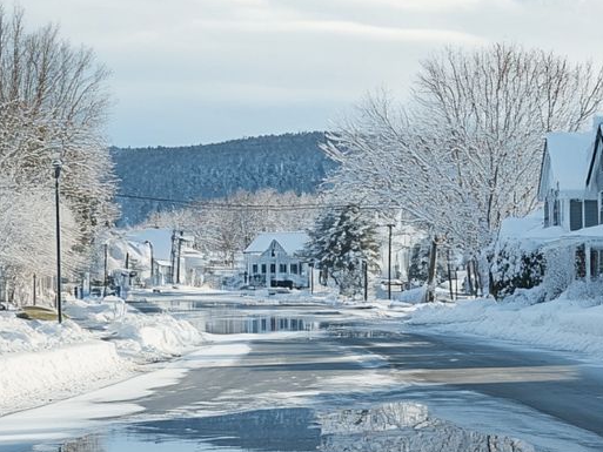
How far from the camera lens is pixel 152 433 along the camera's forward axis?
16.5 metres

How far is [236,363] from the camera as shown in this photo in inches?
1228

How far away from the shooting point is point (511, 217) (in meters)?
74.2

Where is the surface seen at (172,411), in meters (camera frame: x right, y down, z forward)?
(-2.01, 2.89, 19.56)

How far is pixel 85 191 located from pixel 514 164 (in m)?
24.6

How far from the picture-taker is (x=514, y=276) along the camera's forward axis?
6133 centimetres

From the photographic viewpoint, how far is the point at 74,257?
73.3 metres

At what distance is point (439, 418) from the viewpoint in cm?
1807

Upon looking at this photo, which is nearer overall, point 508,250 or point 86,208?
point 508,250

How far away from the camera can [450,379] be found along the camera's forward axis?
25478mm

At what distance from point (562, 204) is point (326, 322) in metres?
14.2

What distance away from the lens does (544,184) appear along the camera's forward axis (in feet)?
225

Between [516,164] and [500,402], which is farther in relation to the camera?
[516,164]

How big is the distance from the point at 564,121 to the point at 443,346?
36.3 meters

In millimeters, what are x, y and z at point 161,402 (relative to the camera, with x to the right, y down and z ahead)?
(-2355, 2976, 21214)

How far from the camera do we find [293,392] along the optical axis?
22.8m

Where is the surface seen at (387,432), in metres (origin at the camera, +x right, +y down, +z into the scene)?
(1.13, 2.73, 16.45)

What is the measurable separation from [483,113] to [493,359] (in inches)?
1518

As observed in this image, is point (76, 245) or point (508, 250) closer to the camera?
point (508, 250)

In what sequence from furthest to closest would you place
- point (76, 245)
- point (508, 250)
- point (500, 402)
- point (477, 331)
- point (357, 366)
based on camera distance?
point (76, 245)
point (508, 250)
point (477, 331)
point (357, 366)
point (500, 402)

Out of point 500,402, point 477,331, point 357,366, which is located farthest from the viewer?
point 477,331

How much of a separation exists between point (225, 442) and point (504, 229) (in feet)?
185

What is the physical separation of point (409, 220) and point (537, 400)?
53.9 metres
